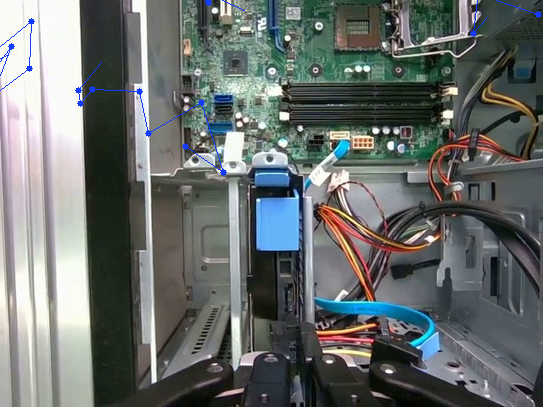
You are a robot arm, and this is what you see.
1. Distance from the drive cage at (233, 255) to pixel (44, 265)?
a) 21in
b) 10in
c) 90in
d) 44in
b
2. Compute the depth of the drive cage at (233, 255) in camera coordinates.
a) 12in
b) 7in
b
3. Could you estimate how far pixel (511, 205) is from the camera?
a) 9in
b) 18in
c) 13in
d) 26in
a
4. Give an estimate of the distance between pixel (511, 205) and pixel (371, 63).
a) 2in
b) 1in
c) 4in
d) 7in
d
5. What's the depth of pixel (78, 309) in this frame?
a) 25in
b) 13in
b
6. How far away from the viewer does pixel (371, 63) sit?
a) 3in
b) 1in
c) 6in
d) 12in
d
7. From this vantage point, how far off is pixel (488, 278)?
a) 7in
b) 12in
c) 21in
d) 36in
b
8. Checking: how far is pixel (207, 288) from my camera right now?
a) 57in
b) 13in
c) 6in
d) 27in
b
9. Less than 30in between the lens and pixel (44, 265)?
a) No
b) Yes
b
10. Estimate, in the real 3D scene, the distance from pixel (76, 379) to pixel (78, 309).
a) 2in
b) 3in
b
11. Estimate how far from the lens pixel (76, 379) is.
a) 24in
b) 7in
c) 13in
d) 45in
c
